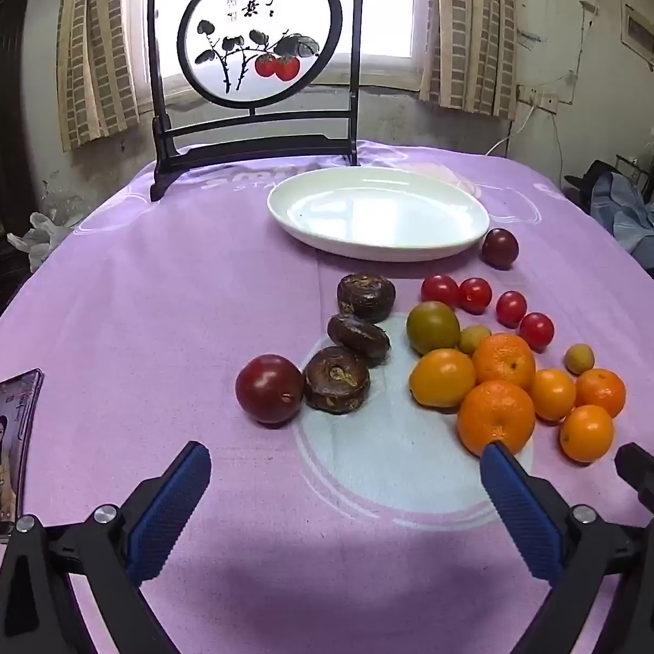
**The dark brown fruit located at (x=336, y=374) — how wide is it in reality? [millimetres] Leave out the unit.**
40

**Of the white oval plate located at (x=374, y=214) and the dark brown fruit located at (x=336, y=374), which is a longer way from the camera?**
white oval plate

